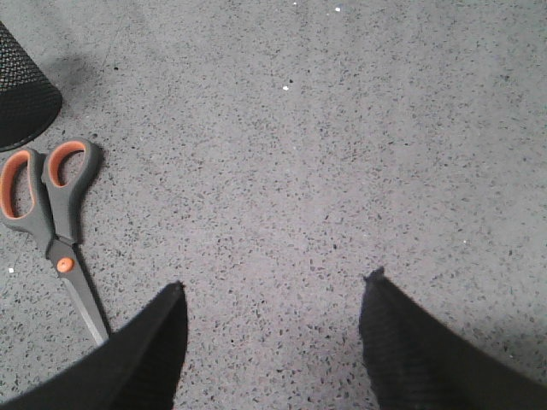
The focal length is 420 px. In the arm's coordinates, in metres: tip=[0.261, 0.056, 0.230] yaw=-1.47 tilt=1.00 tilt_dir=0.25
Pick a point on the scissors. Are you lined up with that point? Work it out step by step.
Scissors: at (49, 219)
Where the gripper would land, going straight down: (330, 390)
Error right in the picture ≈ -0.179 m
Error up in the picture ≈ 0.118 m
Picture right, in the arm's axes = (cos(yaw), sin(yaw)) = (cos(-1.47), sin(-1.47)) = (0.101, -0.995)
Picture up, in the arm's axes = (-sin(yaw), cos(yaw)) = (0.995, 0.101)
Move = error right · picture right + error up · picture up = -0.179 · (0.101, -0.995) + 0.118 · (0.995, 0.101) = (0.099, 0.190) m
Target = tip + move = (0.261, 0.056) + (0.099, 0.190) = (0.360, 0.246) m
Distance to move = √(0.099² + 0.190²) = 0.214 m
Lined up (within 0.02 m)? 0.214 ≥ 0.02, so no
